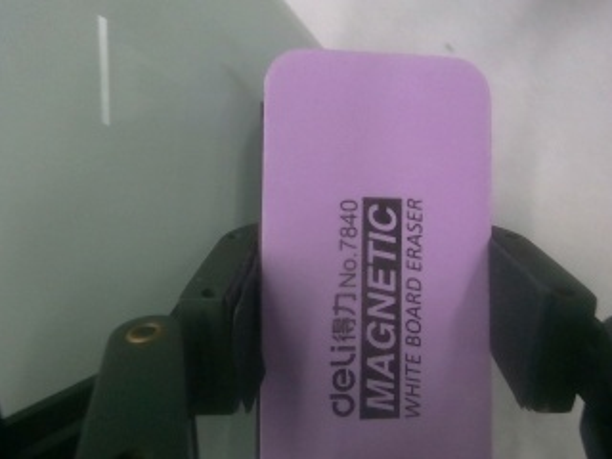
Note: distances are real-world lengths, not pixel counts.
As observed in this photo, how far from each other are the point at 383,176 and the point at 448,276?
0.90 inches

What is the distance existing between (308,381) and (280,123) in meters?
0.049

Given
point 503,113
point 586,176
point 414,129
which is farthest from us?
point 503,113

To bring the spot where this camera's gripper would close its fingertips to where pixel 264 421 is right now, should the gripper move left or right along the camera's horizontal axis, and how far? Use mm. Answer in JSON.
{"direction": "left", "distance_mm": 24}

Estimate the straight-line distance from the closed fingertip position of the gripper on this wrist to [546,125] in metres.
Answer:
0.118

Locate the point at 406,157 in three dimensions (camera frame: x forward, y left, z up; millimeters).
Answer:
(80, -20, 14)

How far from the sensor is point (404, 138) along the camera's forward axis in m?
0.080

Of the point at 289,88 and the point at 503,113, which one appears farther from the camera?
the point at 503,113

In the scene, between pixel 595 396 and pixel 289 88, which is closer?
pixel 595 396

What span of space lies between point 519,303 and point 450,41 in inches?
6.93

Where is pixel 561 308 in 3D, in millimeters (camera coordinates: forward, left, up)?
(62, -40, -12)

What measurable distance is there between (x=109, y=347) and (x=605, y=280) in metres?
0.159

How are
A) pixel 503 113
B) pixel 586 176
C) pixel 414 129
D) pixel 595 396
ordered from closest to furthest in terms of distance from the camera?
1. pixel 595 396
2. pixel 414 129
3. pixel 586 176
4. pixel 503 113

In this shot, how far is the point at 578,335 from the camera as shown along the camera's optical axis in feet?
0.206

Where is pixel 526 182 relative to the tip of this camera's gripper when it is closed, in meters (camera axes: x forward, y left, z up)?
(0.052, -0.075, 0.027)

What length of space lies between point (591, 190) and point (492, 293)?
112mm

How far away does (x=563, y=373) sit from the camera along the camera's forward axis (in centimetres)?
6.5

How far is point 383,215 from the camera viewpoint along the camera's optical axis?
0.079m

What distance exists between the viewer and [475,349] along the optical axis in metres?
0.078

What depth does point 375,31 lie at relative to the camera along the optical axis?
22.1 cm

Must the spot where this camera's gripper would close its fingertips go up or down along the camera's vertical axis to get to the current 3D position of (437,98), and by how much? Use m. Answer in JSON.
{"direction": "up", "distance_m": 0.034}

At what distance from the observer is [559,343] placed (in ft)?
0.210

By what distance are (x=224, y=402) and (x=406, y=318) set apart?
3.5cm

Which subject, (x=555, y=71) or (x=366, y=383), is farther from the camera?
(x=555, y=71)

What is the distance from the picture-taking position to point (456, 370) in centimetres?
7.7

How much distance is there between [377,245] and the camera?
3.08 inches

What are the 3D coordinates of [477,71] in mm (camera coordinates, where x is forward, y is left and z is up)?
(82, -35, 32)
